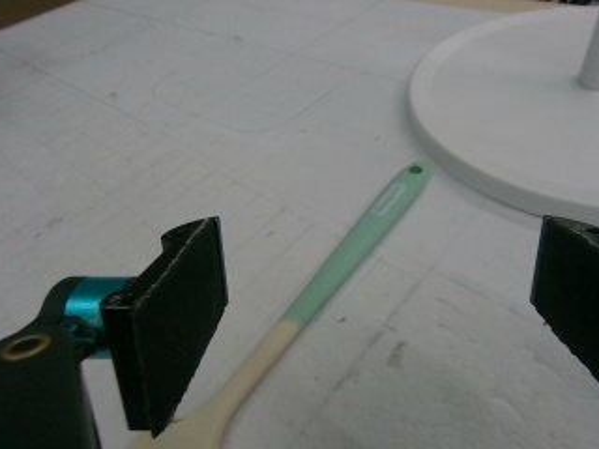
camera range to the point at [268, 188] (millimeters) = 221
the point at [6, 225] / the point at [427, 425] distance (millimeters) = 244
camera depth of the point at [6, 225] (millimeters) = 243
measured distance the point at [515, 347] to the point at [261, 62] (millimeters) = 282
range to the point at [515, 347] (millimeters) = 135
